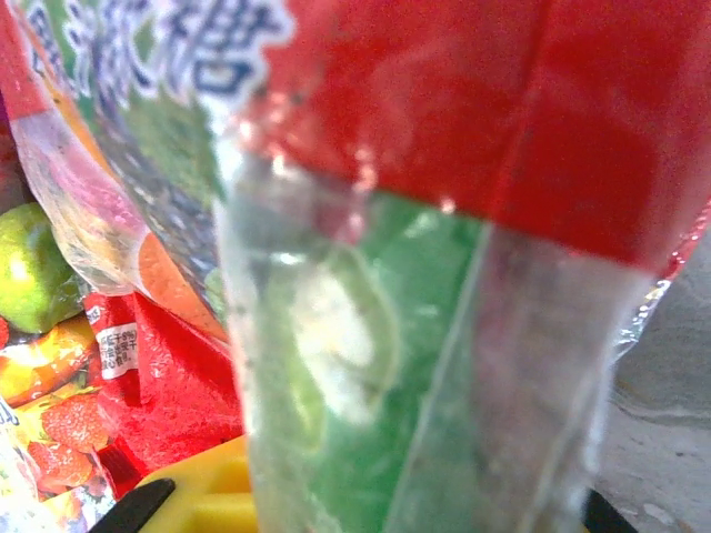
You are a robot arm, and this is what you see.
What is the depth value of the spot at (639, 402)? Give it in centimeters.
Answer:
8.9cm
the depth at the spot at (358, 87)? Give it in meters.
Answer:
0.059m
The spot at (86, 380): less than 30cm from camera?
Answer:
yes
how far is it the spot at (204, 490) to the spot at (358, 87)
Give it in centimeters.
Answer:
6.0cm
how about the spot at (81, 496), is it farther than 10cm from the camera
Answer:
yes
